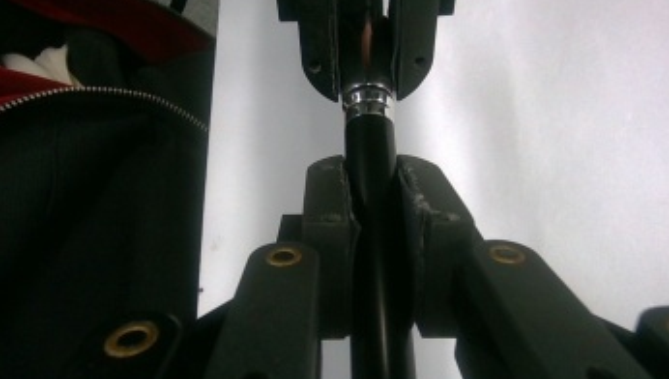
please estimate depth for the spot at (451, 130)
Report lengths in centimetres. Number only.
17.3

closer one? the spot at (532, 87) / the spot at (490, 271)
spot at (490, 271)

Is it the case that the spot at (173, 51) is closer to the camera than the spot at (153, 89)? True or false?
false

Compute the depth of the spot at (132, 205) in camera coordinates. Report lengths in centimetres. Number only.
20.3

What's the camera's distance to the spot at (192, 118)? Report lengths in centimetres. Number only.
23.8

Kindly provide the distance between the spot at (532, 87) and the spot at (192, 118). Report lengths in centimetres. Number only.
17.4

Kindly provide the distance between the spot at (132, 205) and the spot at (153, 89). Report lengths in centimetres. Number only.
10.3

